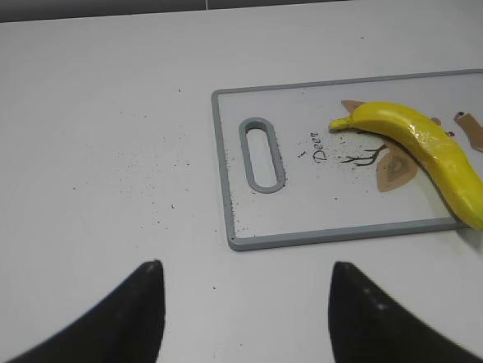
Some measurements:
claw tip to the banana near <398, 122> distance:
360 mm
